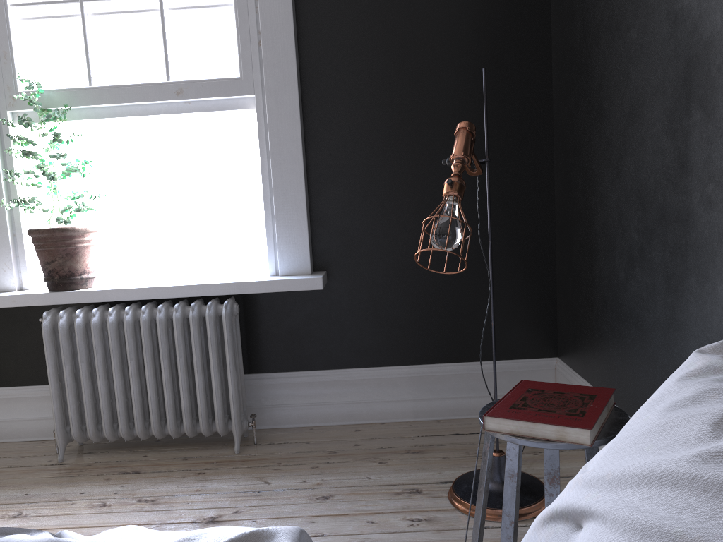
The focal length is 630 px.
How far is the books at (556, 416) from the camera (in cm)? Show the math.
Edges: (493, 404), (607, 418)
Actual size ≈ 31.5 cm
Apparent size = √((607 - 493)² + (418 - 404)²) = 115 px
Distance from the camera = focal length · actual size / apparent size = 630 · 31.5 / 115 = 172.6 cm
